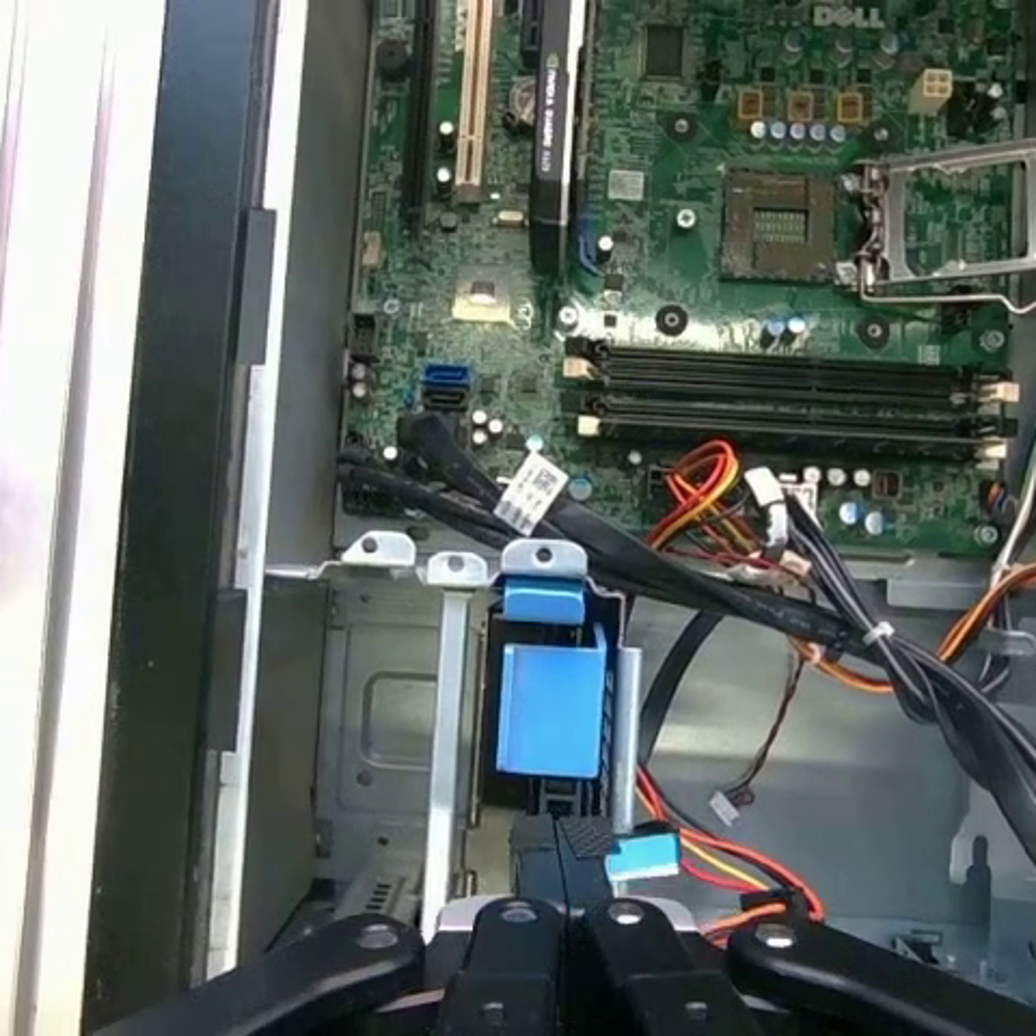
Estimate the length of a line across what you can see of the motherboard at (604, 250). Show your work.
Actual span ≈ 23.7 cm
Opposite edges: (359, 234), (1012, 279)
Span in pixels = √((1012 − 359)² + (279 − 234)²) = 655 px
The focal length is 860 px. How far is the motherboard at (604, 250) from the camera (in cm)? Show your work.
Distance = focal length × actual span ÷ span in pixels = 860 × 23.7 ÷ 655 = 31.1 cm
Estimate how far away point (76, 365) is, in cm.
34.7
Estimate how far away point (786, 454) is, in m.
0.306
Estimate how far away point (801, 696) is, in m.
0.328
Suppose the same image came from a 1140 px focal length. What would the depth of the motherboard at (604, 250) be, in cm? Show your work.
Distance = focal length × actual span ÷ span in pixels = 1140 × 23.7 ÷ 655 = 41.2 cm
